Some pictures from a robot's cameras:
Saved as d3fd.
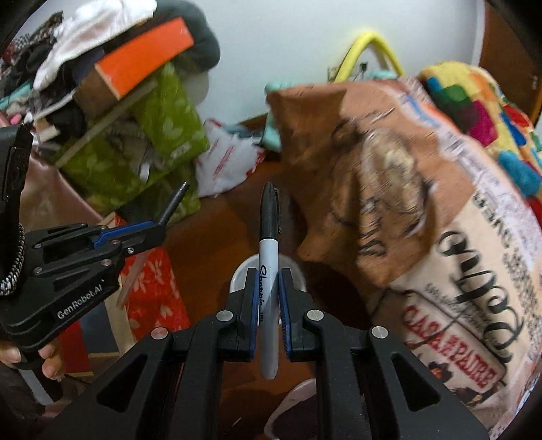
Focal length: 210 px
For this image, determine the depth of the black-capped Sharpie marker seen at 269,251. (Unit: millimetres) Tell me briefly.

Close to 123 mm.

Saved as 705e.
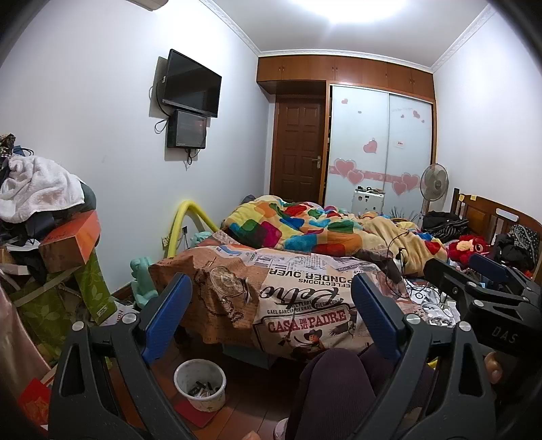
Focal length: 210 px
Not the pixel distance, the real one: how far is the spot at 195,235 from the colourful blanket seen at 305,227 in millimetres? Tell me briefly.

Estimated: 667 mm.

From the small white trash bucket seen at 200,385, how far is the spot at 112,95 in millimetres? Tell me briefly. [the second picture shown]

approx 1505 mm

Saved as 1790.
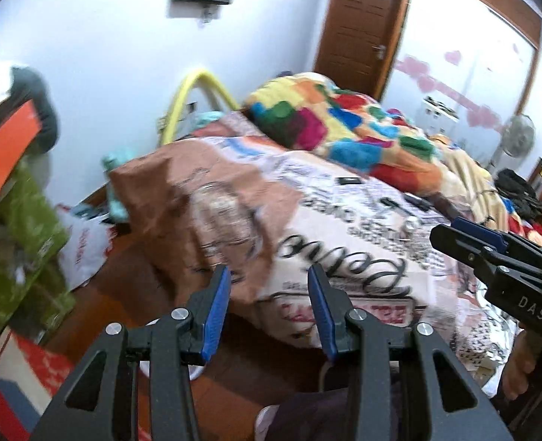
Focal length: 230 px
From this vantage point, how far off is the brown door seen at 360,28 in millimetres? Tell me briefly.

Around 1845 mm.

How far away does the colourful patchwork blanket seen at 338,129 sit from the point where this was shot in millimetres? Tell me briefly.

Roughly 779 mm from the viewpoint.

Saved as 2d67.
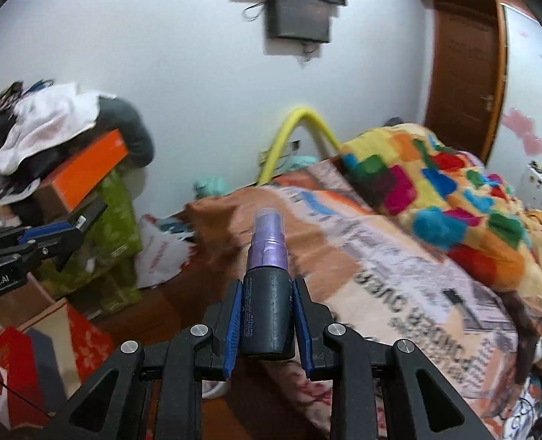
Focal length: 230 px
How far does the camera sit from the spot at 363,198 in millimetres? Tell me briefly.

Approximately 766 mm.

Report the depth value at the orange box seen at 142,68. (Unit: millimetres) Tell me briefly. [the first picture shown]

Approximately 264 mm.

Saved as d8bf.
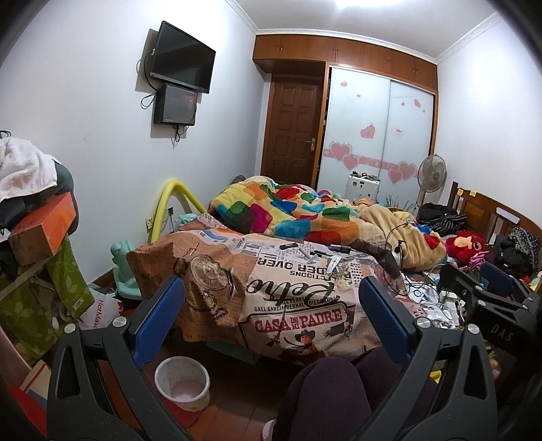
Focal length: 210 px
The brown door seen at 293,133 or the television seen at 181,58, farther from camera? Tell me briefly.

The brown door lies farther out.

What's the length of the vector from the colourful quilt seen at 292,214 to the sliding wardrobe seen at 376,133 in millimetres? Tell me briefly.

Just about 1847 mm.

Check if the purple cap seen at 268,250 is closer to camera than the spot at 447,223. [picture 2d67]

Yes

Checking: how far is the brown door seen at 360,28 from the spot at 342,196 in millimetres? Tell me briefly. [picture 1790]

It's about 2720 mm.

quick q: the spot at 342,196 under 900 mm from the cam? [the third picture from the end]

Yes

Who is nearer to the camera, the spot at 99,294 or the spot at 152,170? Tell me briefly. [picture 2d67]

The spot at 99,294, by the look of it.

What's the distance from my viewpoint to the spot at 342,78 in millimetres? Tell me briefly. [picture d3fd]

The spot at 342,78 sits about 862 mm away.

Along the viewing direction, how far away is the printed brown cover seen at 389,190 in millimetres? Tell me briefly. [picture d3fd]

About 256 mm.

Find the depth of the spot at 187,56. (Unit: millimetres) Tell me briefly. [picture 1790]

The spot at 187,56 sits about 991 mm away.

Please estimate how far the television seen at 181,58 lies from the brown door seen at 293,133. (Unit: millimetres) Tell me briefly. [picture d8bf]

About 2211 mm.

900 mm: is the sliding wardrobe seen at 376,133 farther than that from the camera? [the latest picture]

Yes

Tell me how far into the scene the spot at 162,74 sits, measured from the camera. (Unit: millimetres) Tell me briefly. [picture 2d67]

772 mm, roughly.

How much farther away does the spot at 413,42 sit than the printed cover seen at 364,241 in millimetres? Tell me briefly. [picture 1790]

Looks like 868 mm.

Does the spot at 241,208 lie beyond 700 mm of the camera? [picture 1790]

No

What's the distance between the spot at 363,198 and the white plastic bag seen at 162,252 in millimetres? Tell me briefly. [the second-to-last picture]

Looks like 829 mm.

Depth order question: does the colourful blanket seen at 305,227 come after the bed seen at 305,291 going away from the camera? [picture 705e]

Yes

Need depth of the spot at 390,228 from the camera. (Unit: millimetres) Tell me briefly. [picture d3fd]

About 270 mm.

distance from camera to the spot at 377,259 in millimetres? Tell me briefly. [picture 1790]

Roughly 409 mm.

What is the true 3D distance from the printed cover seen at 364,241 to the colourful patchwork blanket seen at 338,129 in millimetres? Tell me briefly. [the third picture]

~515 mm

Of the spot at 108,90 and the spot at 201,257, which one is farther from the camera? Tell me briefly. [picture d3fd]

The spot at 201,257 is further.

